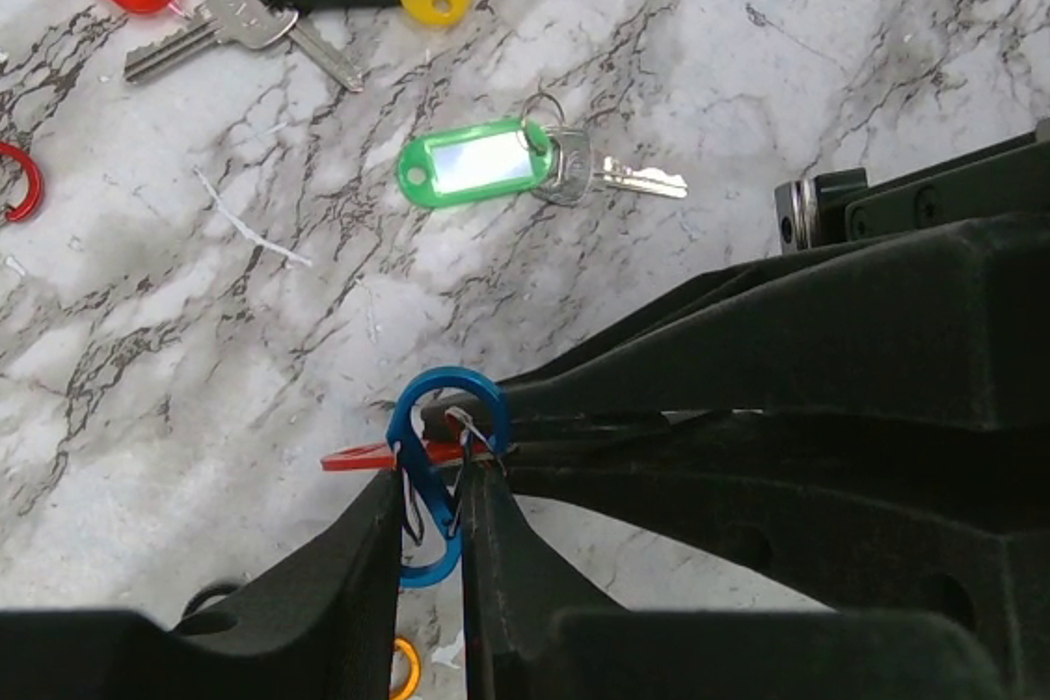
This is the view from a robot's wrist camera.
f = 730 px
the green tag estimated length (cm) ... 4.9
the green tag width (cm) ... 2.2
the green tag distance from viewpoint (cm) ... 22.4
